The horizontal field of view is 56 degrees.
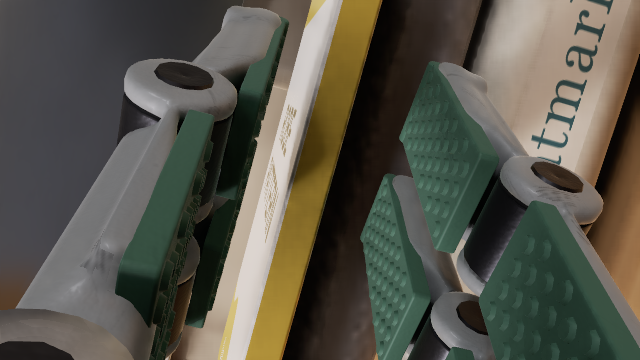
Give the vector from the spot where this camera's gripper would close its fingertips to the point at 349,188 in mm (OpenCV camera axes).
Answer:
(7, 4, 44)

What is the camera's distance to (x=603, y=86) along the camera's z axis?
0.570ft

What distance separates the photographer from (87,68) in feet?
0.934

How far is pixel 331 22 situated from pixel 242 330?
88 millimetres

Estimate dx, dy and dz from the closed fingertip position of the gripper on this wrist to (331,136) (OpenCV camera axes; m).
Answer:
(0.001, -0.009, 0.014)

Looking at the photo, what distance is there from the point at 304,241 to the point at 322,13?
73 millimetres

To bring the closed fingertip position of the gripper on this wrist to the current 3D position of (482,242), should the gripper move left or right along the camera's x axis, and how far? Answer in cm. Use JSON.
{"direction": "right", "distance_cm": 2.4}

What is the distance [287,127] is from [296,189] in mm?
66

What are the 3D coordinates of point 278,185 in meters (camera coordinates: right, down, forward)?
(-0.012, 0.002, 0.177)

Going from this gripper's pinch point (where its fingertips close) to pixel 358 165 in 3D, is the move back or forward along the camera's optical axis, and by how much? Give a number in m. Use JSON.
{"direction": "forward", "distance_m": 0.043}

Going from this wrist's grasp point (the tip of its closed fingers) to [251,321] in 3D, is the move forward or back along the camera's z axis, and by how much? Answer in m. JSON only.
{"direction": "forward", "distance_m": 0.020}

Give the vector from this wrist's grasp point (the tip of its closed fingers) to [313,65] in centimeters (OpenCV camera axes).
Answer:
(-0.4, -3.0, 3.3)

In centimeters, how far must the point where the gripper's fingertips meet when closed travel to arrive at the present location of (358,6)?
4.1

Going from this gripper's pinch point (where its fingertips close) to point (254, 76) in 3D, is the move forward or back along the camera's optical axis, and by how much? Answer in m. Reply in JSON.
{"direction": "back", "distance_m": 0.033}

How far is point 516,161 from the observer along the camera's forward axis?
0.095 metres

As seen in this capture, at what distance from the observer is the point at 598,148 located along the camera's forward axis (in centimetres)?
17.9

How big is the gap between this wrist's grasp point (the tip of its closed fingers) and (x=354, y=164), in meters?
0.044

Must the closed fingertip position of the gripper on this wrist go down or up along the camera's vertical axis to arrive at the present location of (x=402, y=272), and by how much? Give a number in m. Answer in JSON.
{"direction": "down", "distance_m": 0.019}

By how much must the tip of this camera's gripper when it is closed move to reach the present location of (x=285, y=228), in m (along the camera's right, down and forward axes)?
(-0.010, 0.013, 0.016)

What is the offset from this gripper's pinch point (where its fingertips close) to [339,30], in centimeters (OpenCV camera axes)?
(0.3, -3.3, 1.0)
